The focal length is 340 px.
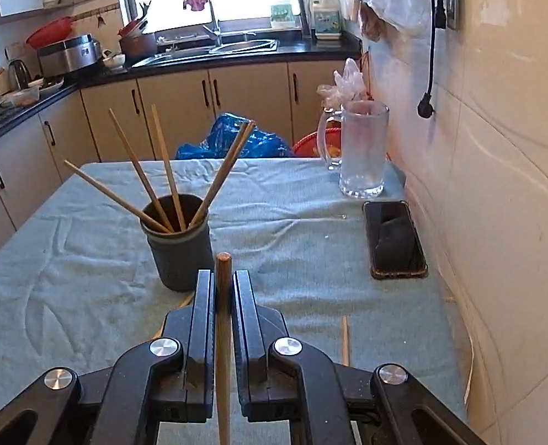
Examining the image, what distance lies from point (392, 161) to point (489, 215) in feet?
2.009

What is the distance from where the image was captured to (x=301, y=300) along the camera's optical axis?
0.403 meters

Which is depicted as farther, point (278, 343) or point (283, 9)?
point (283, 9)

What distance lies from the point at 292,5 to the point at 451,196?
1618 millimetres

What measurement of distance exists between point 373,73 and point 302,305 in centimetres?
108.2

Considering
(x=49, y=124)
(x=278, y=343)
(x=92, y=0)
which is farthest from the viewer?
(x=92, y=0)

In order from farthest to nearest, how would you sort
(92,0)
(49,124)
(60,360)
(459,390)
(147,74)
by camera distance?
1. (92,0)
2. (147,74)
3. (49,124)
4. (60,360)
5. (459,390)

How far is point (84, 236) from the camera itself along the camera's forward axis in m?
0.506

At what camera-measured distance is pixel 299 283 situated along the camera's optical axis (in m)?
0.425

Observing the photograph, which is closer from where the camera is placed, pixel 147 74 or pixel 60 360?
pixel 60 360

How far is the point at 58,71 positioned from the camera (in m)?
1.370

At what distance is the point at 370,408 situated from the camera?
0.068m

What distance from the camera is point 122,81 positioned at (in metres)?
1.444

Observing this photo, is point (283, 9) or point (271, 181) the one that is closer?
point (271, 181)

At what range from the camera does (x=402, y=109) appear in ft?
2.940

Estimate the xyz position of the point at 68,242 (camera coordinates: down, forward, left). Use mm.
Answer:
(41, 490, 340)

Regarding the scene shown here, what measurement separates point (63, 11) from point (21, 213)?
150.1 centimetres

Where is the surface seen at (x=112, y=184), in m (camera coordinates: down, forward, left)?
(-0.076, 0.644, 0.334)

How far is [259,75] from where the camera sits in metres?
1.423

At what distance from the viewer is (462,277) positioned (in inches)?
22.43

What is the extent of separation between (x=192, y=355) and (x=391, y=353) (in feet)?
1.037

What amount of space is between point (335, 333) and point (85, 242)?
1.333 feet

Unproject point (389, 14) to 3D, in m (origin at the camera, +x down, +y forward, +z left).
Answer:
(-0.421, 0.584, -0.261)
